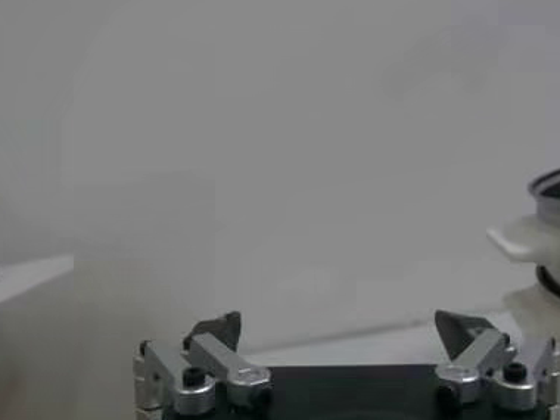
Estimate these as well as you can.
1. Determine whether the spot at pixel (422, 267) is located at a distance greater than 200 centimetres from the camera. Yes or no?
no
